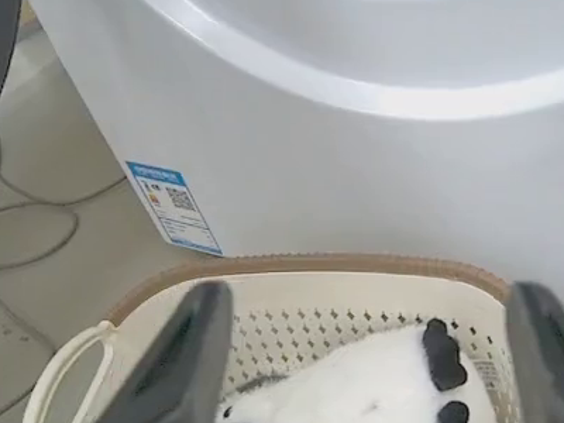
I need the actual distance from the spot at (147, 247) to the spot at (512, 202), not the on-screen one.
Answer: Best guess: 47.9 cm.
Estimate how far from the lens the spot at (286, 191) is.
Answer: Somewhere near 56.7 cm.
Of the two, the spot at (346, 200) and the spot at (512, 202), which is closest to the camera?
Answer: It's the spot at (512, 202).
Which of the two, the spot at (374, 399) or the spot at (95, 284), is further from the camera?
Answer: The spot at (95, 284), I'd say.
From the viewpoint of this shot, is the spot at (147, 247) under 40 cm away?
Answer: no
